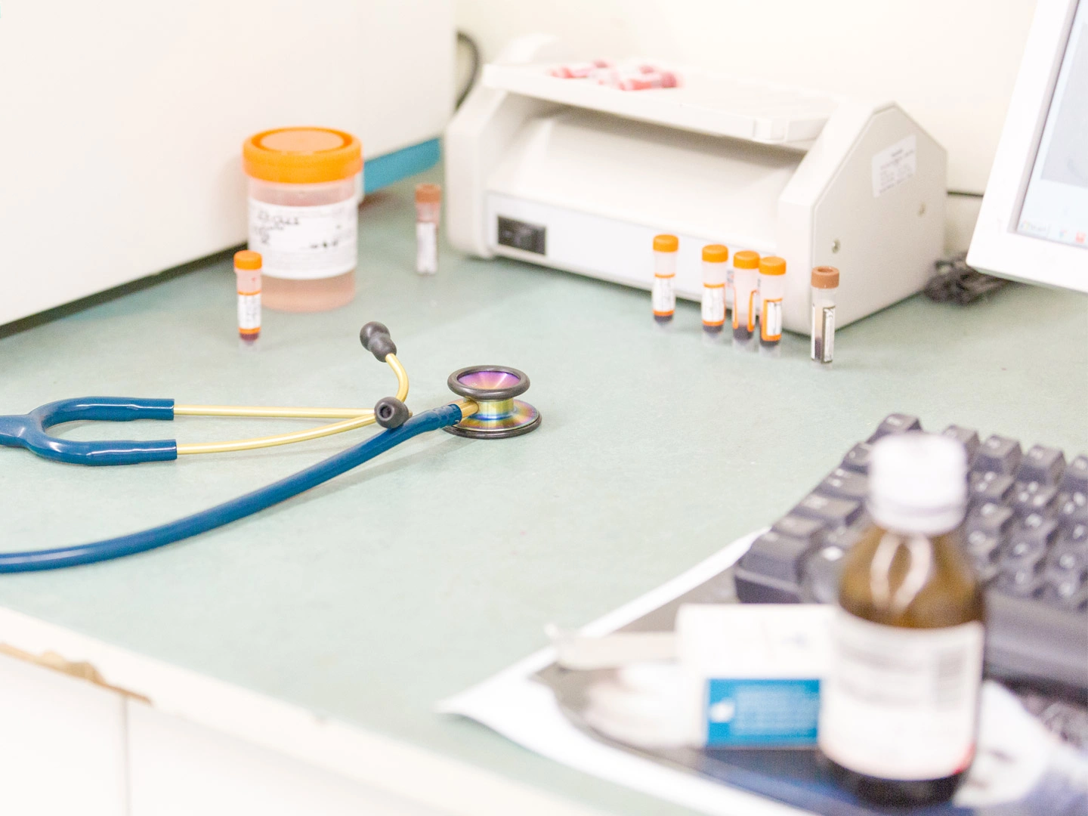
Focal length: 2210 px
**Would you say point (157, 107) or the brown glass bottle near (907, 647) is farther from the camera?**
Point (157, 107)

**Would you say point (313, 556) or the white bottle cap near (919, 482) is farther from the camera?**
Point (313, 556)

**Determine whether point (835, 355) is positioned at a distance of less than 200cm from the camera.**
Yes

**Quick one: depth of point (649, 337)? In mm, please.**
1071mm

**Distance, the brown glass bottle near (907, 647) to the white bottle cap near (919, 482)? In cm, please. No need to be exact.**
5cm

